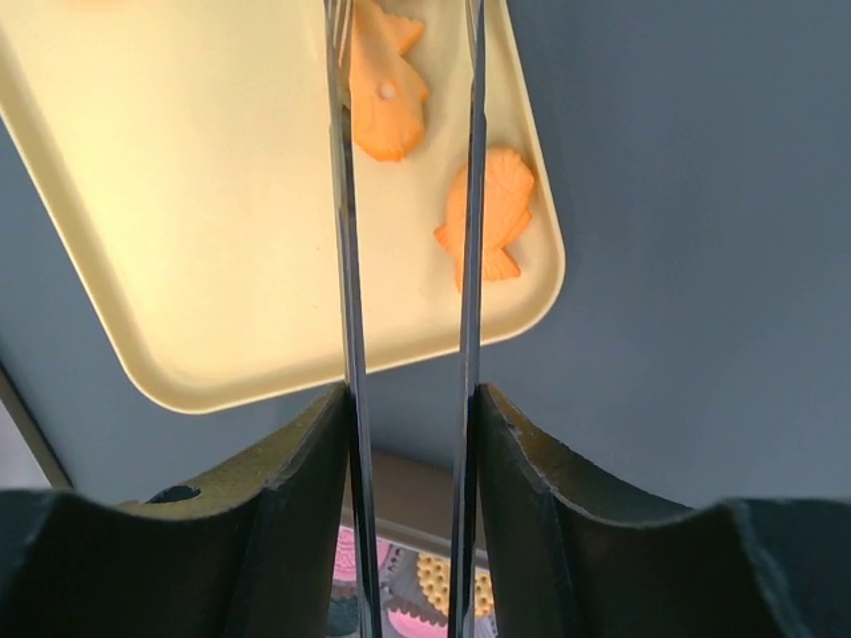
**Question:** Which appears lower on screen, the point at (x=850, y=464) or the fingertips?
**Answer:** The point at (x=850, y=464)

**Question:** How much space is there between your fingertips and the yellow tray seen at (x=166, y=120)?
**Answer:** About 17.9 cm

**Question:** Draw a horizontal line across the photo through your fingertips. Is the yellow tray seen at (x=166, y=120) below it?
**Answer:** No

